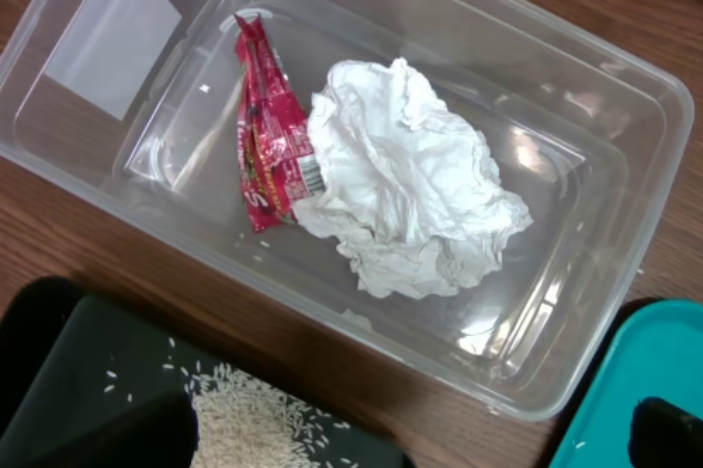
Question: Consider two statements: the red wrapper at x=262, y=128 is to the right of the crumpled white tissue at x=407, y=174, and the red wrapper at x=262, y=128 is to the left of the crumpled white tissue at x=407, y=174. Which statement fails, the second claim or the first claim?
A) the second claim
B) the first claim
Answer: B)

Question: If someone wants the gripper to back off from the red wrapper at x=262, y=128, which way, right or left, should they move it in the camera's view?
A) right
B) left
Answer: A)

